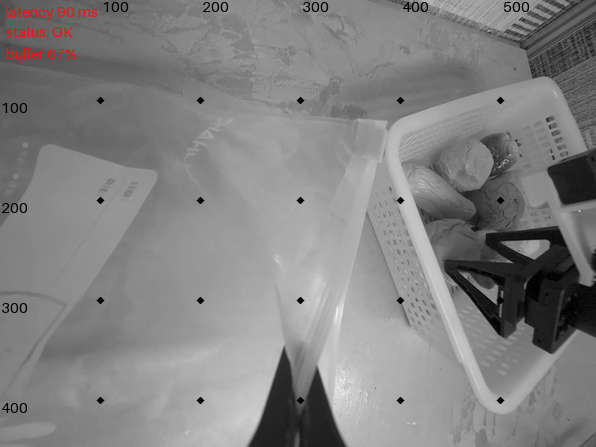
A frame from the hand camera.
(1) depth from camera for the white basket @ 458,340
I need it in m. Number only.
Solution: 0.214
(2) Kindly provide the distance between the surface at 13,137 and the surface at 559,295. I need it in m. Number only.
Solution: 0.449
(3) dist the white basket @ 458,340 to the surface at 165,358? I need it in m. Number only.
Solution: 0.255
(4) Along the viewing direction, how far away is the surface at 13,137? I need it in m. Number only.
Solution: 0.203
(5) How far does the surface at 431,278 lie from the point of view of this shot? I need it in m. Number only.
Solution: 0.215
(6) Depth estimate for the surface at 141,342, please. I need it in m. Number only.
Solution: 0.222
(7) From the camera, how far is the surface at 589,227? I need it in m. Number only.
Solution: 0.193
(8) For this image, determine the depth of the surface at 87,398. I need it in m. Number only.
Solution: 0.204
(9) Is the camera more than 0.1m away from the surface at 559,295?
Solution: Yes
